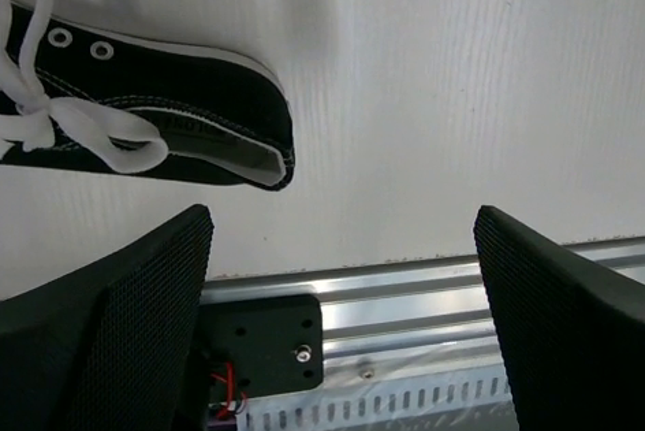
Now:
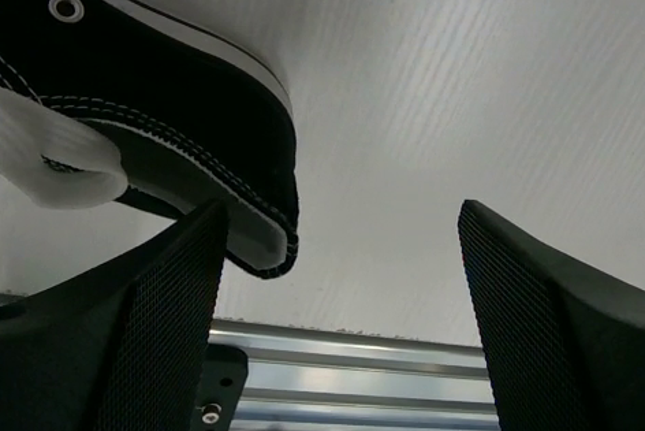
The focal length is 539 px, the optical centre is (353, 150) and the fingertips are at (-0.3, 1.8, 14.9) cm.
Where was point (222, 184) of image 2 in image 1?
[228, 130]
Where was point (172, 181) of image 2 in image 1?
[197, 140]
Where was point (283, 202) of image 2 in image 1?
[277, 135]
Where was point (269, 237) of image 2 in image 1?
[269, 158]
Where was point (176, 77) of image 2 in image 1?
[183, 74]
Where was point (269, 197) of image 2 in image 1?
[264, 133]
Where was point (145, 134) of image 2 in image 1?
[168, 110]
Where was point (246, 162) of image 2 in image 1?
[245, 115]
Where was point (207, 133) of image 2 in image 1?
[212, 103]
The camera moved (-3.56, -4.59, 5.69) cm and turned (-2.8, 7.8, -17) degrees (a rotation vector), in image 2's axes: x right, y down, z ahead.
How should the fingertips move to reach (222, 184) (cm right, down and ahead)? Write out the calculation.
Same point in image 1: (228, 130)
Lens distortion: small
Corrected for the turn = (228, 130) rotated by (2.8, -7.8, 17) degrees = (164, 54)
Shift in y = 54 - 184 = -130 px
Pixels from centre = 54 - 150 = -96 px
Depth = (focal length * move down - pixels from centre * move ahead) / shift = (539 * (-4.59) - (-96) * 5.69) / (-130) = (-2474.01 - (-546.24)) / (-130) = -1927.77 / (-130) = 14.8 cm
Right of the camera = (x - centre x) * depth / focal length = (222 - 353) * 14.8 / 539 = -3.6 cm
Down from the camera = (y - centre y) * depth / focal length = (184 - 150) * 14.8 / 539 = 0.9 cm
From the fingertips = (right, down, depth) - fingertips = (-3.6, 0.9, 14.8) - (-0.3, 1.8, 14.9) = (-3.3, -0.9, -0.1) cm
If I closed now, would that point be between the fingertips? maybe
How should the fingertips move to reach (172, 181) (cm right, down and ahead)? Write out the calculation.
Same point in image 1: (197, 140)
Lens distortion: small
Corrected for the turn = (197, 140) rotated by (2.8, -7.8, 17) degrees = (128, 54)
Shift in y = 54 - 181 = -127 px
Pixels from centre = 54 - 150 = -96 px
Depth = (focal length * move down - pixels from centre * move ahead) / shift = (539 * (-4.59) - (-96) * 5.69) / (-127) = (-2474.01 - (-546.24)) / (-127) = -1927.77 / (-127) = 15.2 cm
Right of the camera = (x - centre x) * depth / focal length = (172 - 353) * 15.2 / 539 = -5.1 cm
Down from the camera = (y - centre y) * depth / focal length = (181 - 150) * 15.2 / 539 = 0.9 cm
From the fingertips = (right, down, depth) - fingertips = (-5.1, 0.9, 15.2) - (-0.3, 1.8, 14.9) = (-4.8, -0.9, 0.3) cm
If I closed now, would that point be between the fingertips? maybe
